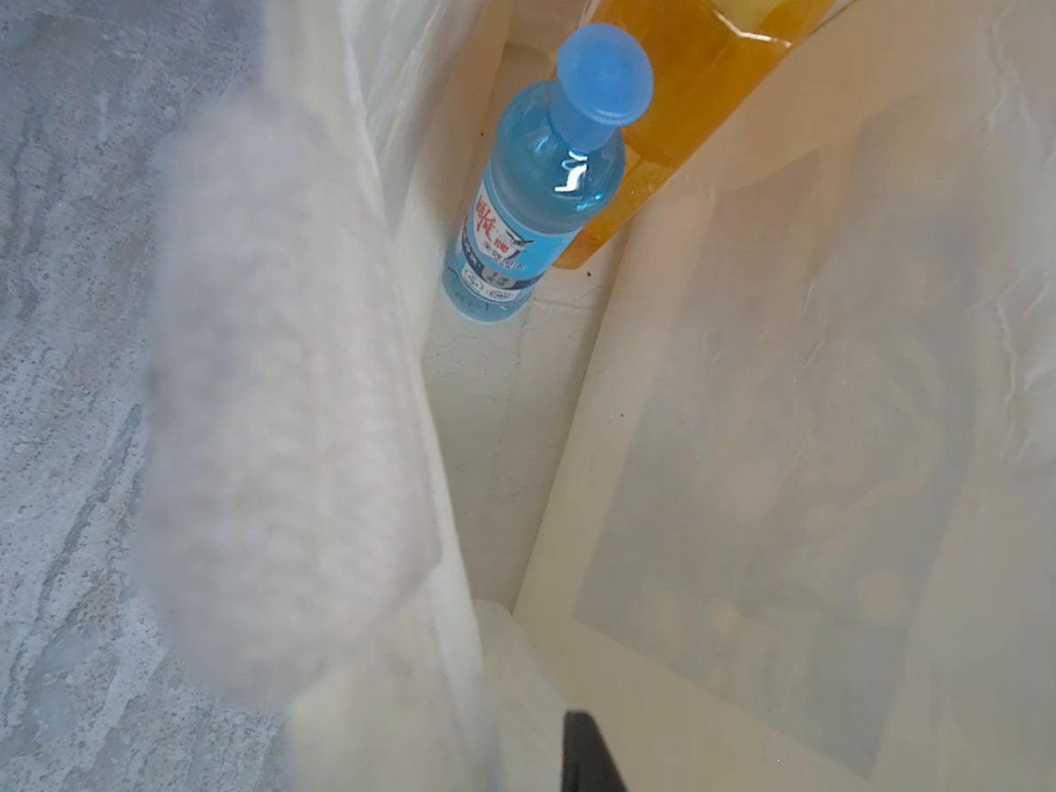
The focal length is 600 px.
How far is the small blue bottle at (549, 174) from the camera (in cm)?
21.7
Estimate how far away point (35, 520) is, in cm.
26.0
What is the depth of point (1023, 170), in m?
0.189
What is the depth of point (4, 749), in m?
0.245
